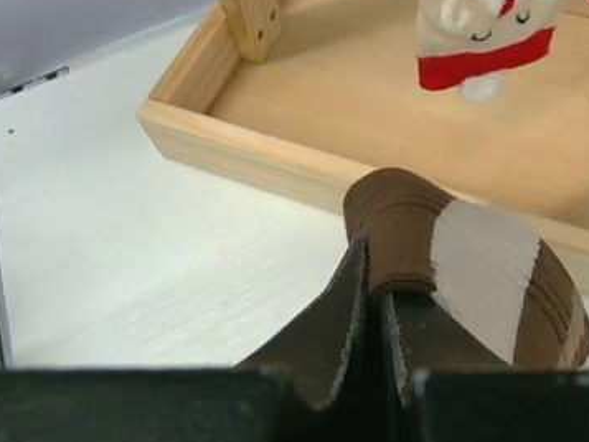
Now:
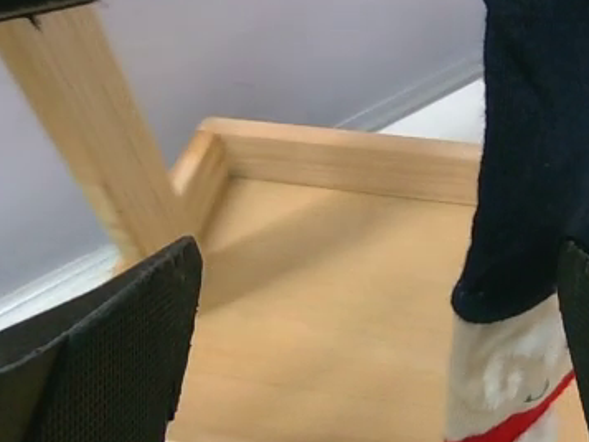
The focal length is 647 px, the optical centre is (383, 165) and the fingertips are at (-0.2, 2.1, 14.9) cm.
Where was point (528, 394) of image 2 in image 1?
[474, 32]
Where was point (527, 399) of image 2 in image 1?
[473, 37]
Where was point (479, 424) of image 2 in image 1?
[439, 46]
